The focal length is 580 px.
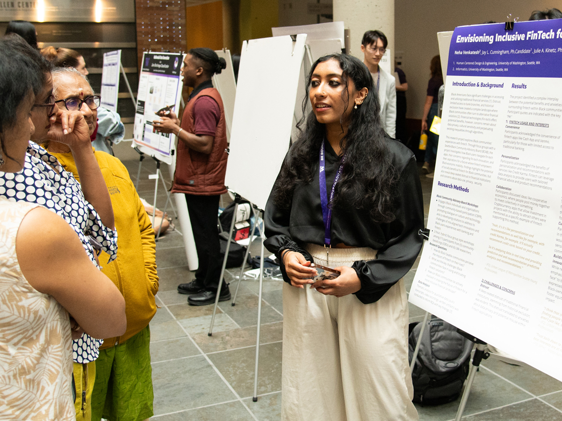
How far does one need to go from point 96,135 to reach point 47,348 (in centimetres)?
286

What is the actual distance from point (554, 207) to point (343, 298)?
75 cm

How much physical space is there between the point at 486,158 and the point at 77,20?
11490 millimetres

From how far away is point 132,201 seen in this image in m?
1.91

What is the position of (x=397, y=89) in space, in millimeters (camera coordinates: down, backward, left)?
(-2159, -10412, -2075)

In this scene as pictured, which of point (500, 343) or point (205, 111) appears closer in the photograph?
point (500, 343)

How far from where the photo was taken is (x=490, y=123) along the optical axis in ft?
5.77

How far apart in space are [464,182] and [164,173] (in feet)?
28.6

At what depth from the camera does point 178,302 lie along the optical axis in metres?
4.30

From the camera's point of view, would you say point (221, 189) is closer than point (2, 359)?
No

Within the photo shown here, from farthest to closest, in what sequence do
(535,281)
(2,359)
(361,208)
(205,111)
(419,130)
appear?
1. (419,130)
2. (205,111)
3. (361,208)
4. (535,281)
5. (2,359)

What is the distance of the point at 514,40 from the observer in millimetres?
1686

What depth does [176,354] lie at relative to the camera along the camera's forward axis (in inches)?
136

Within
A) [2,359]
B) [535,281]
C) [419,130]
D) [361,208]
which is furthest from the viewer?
[419,130]

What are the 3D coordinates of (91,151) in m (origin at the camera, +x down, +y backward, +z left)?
(-0.15, -1.52, 0.49)

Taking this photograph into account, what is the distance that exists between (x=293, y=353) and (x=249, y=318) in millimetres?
1932

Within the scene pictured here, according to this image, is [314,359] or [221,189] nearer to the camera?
[314,359]

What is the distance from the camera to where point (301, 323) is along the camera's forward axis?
81.4 inches

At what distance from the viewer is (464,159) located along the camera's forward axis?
1.85 meters

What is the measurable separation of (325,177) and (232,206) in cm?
353

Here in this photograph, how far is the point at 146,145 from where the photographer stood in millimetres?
5488

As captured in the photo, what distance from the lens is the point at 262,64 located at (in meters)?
3.09

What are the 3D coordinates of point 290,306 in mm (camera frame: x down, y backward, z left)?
(348, -2115, -34)
